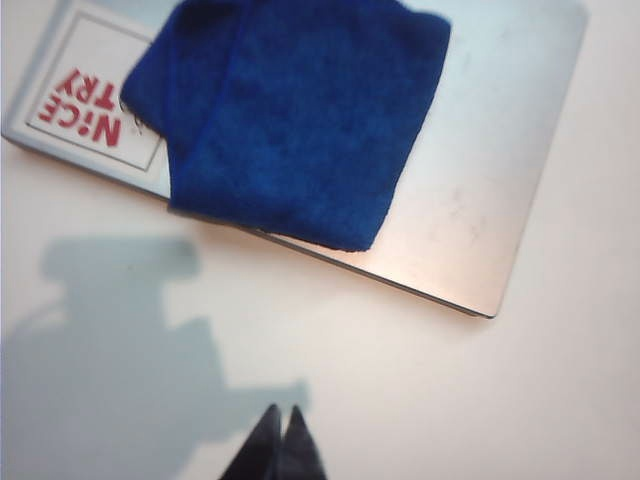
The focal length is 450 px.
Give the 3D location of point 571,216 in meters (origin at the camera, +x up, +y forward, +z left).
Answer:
(0.017, 0.318, -0.169)

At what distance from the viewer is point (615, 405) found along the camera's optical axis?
305 mm

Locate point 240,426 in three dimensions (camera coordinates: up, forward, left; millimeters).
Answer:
(-115, 282, 54)

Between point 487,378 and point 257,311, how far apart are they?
0.515 feet

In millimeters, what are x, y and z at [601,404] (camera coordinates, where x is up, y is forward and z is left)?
(-109, 304, -182)

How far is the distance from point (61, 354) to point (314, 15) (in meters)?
0.256

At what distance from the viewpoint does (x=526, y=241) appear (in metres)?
0.313

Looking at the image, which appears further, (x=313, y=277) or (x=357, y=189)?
(x=313, y=277)

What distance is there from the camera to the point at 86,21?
0.916ft

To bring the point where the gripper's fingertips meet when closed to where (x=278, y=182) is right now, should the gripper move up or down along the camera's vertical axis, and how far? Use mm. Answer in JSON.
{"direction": "up", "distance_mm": 71}

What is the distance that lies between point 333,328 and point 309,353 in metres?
0.022

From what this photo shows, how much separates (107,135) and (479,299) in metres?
0.249

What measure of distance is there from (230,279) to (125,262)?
6.6 centimetres

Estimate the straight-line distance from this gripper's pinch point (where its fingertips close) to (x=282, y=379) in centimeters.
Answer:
20.0

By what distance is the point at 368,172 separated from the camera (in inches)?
10.42

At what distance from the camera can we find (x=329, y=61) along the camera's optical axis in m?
0.275

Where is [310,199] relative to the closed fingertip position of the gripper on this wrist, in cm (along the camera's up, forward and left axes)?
(6.1, 16.0, 0.1)

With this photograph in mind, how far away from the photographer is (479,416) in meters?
0.296

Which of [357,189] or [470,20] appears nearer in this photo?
[357,189]

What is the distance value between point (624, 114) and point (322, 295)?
0.256m

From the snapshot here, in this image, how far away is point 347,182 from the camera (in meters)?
0.262

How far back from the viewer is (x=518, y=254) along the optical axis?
311mm

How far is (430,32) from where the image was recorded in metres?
0.276

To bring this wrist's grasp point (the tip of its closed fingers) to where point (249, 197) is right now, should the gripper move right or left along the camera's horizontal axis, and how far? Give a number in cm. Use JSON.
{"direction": "left", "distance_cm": 3.4}

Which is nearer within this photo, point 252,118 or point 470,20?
point 252,118
